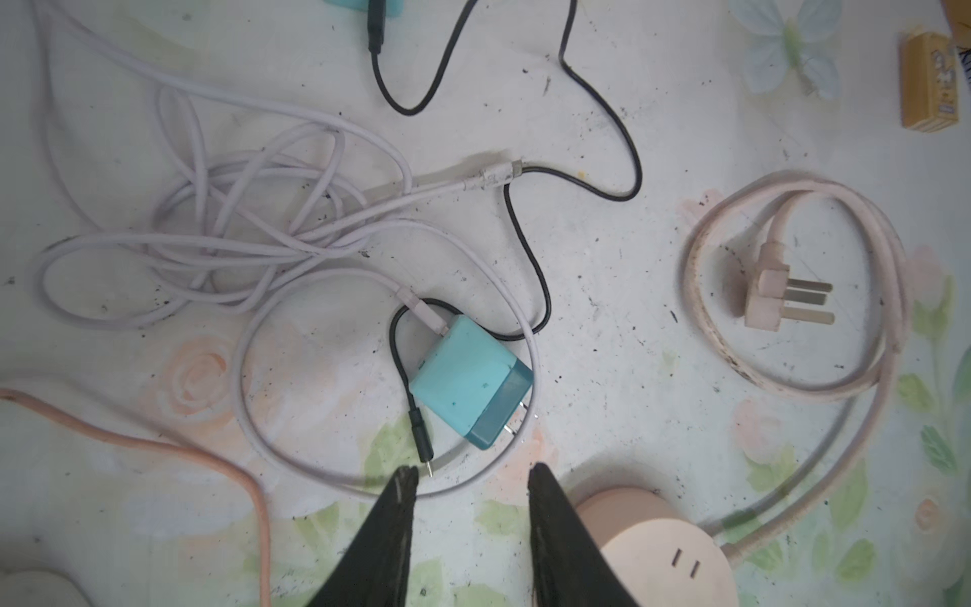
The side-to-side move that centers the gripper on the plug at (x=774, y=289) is 16.6 cm right.
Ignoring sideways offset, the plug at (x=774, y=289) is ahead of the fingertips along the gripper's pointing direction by 10.4 cm.
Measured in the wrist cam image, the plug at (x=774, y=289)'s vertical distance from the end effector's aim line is 0.5 cm up.
